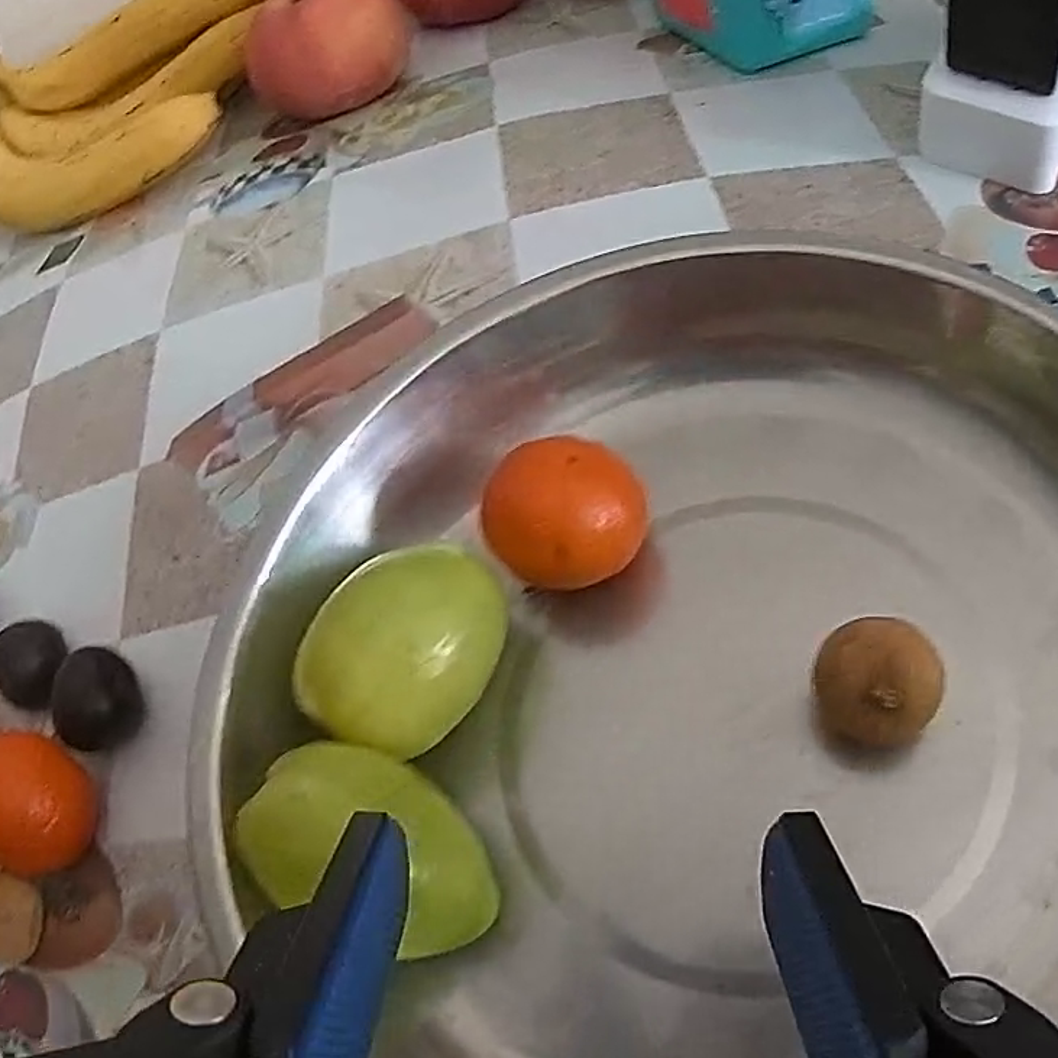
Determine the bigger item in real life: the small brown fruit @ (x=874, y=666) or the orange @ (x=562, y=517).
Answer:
The orange.
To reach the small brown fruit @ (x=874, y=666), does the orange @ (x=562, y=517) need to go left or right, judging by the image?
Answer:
Right.
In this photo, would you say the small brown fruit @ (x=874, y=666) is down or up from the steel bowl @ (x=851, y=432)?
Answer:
Down.
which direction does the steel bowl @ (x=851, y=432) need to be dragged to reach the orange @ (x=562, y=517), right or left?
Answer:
Left.
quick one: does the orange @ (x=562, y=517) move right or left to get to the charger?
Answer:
Right.
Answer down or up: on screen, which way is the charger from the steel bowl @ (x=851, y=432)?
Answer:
Up.
